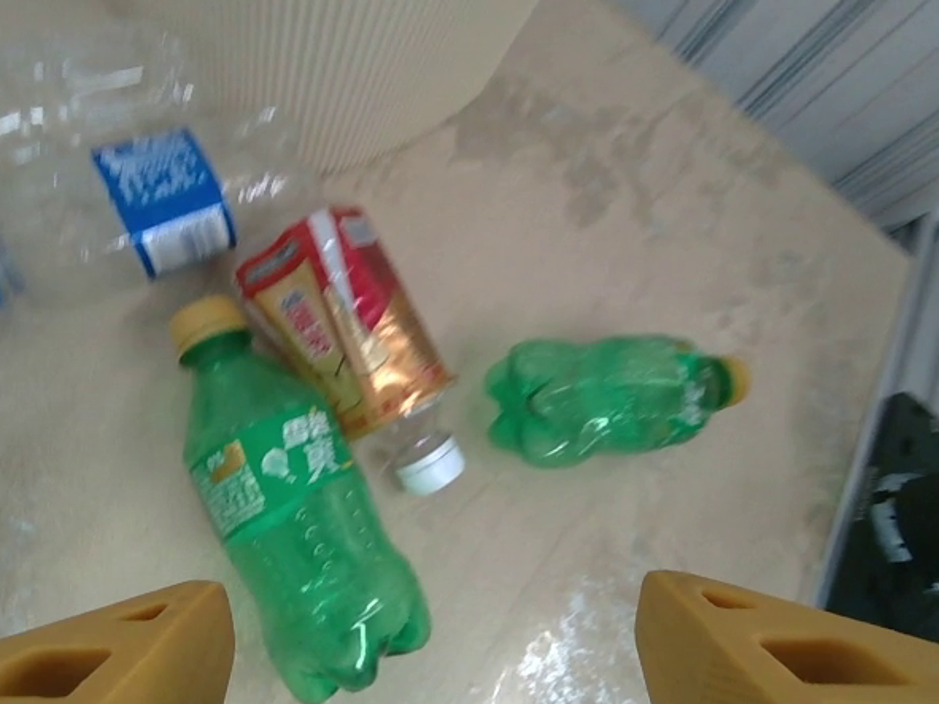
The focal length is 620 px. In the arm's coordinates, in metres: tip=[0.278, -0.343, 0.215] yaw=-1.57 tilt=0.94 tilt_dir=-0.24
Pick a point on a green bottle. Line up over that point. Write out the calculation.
Green bottle: at (277, 477)
Where the gripper would land: (298, 642)
Gap right in the picture ≈ -0.015 m
Gap up in the picture ≈ 0.054 m
Picture right, in the arm's axes = (cos(yaw), sin(yaw)) = (cos(-1.57), sin(-1.57)) = (0.001, -1.000)
Picture up, in the arm's axes = (-sin(yaw), cos(yaw)) = (1.000, 0.001)
Move = gap right × picture right + gap up × picture up = -0.015 × (0.001, -1.000) + 0.054 × (1.000, 0.001) = (0.054, 0.015) m
Target = tip + move = (0.278, -0.343) + (0.054, 0.015) = (0.332, -0.328) m
Distance to move = √(0.054² + 0.015²) = 0.056 m
Lined up to begin with (within 0.02 m)? 0.056 ≥ 0.02, so no
